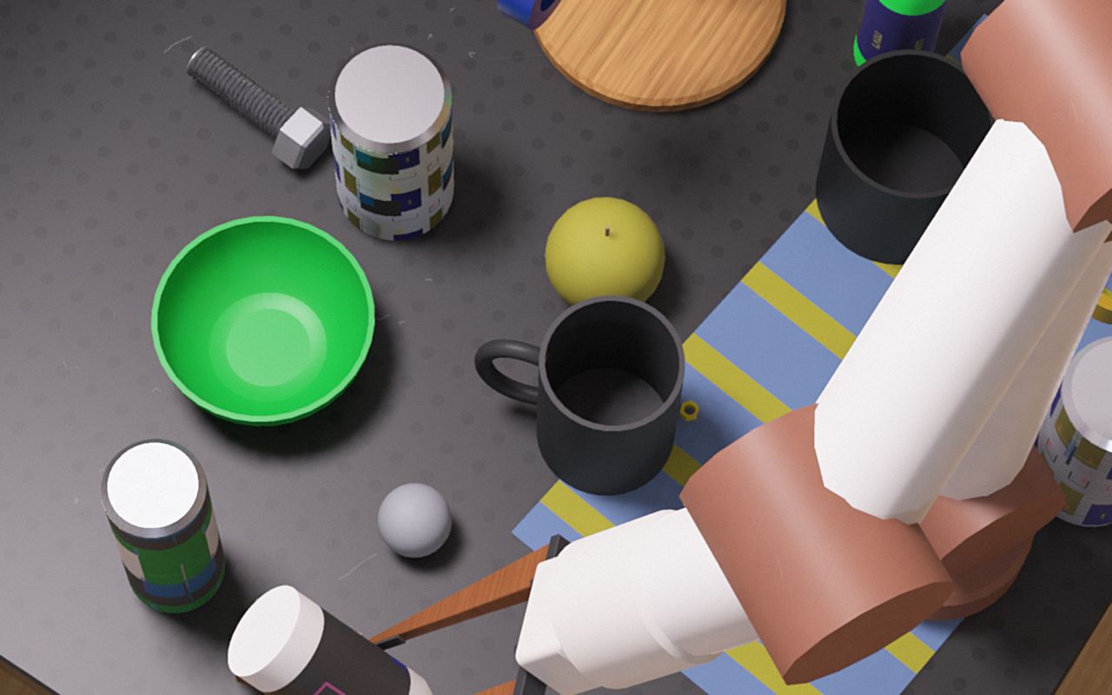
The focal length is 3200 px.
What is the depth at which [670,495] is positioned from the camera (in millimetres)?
1751

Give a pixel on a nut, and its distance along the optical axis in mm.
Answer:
(691,406), 1768 mm

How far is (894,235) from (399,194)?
0.28 metres

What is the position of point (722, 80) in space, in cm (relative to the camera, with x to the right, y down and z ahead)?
(9.5, -15.3, 183.3)

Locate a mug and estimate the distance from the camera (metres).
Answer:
(898, 147), 1.829 metres

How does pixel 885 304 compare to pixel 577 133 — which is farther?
pixel 577 133

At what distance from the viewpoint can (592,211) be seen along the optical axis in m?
1.75

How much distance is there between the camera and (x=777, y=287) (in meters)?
1.80

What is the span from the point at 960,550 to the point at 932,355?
1.270ft

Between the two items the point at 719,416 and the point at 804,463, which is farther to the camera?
the point at 719,416

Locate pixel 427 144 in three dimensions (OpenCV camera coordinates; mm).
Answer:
(-68, -108, 1703)

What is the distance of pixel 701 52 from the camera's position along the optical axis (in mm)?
1839

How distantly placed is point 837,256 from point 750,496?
1.831ft

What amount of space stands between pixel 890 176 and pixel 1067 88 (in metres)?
0.60

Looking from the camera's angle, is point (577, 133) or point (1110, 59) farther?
point (577, 133)

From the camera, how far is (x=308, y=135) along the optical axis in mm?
1795

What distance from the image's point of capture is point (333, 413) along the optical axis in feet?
5.79

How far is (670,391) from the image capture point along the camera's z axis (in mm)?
1735

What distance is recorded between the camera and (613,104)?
183.8 centimetres
